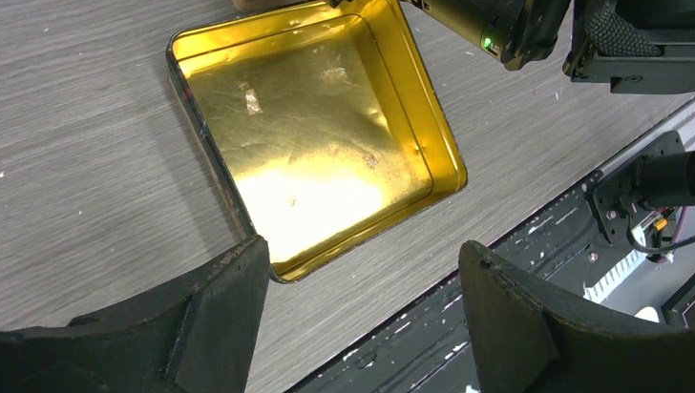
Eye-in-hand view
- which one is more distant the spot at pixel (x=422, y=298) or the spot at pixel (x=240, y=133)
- The spot at pixel (x=422, y=298).
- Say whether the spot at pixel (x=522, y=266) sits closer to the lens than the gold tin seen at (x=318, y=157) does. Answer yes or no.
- No.
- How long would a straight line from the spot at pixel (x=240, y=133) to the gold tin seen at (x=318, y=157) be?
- 2.4 inches.
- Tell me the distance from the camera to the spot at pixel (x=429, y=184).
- 14.4 inches.
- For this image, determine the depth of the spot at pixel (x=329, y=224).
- 13.0 inches.
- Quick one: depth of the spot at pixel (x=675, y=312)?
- 18.6 inches.
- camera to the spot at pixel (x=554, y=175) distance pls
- 17.0 inches.
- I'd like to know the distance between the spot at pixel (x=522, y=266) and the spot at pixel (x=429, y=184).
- 5.4 inches.
